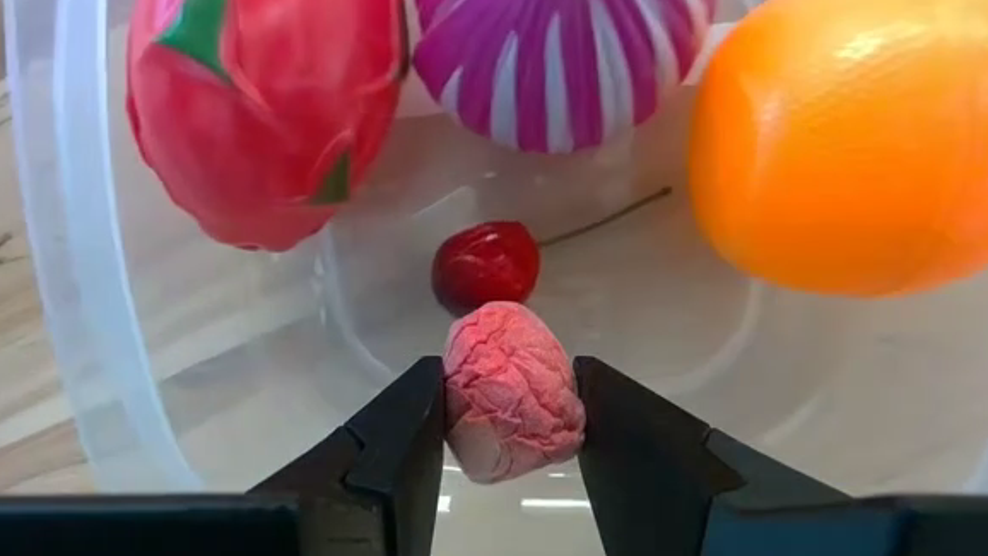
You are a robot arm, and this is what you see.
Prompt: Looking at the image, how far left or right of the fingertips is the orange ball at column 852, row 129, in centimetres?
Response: 4.6 cm right.

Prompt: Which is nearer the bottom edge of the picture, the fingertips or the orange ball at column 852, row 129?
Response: The fingertips.

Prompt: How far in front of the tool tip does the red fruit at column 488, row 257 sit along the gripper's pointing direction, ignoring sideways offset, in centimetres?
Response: 1.1 cm.

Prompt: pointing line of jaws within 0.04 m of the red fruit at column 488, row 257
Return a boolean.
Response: True

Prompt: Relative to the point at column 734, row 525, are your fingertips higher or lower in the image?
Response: Higher.

